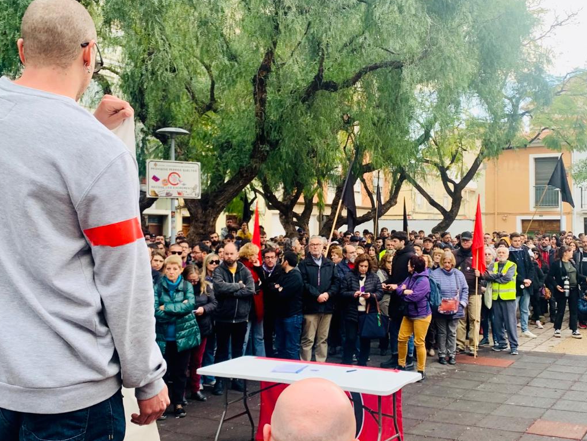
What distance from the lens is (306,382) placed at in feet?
5.56

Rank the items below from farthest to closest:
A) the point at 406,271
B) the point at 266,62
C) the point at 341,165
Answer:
the point at 341,165, the point at 266,62, the point at 406,271

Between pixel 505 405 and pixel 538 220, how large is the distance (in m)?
38.1

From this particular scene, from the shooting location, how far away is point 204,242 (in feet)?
42.0

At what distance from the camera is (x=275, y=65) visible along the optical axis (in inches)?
598

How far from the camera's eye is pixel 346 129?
1838cm

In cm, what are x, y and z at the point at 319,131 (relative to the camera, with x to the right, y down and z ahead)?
(62, -215, 1647)

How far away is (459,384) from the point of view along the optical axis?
30.0ft

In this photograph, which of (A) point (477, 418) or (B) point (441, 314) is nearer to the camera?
(A) point (477, 418)

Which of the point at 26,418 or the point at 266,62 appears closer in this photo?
the point at 26,418

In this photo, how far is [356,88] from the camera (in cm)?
1652

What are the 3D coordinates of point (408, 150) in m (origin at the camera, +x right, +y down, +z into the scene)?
(3.06, -1.86, 18.00)

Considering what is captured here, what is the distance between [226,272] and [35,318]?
23.9ft

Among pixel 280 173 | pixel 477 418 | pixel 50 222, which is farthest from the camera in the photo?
pixel 280 173

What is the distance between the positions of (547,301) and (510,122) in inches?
313

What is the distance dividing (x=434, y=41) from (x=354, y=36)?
1682mm

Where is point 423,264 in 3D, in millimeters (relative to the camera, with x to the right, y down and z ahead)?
(1837, 618, 9606)

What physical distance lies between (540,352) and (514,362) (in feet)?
4.17

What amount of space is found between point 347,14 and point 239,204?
16852 millimetres

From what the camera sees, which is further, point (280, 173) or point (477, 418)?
point (280, 173)

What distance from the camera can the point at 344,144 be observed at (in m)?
20.6

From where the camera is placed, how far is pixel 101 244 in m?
1.71

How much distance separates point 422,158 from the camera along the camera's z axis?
75.0ft
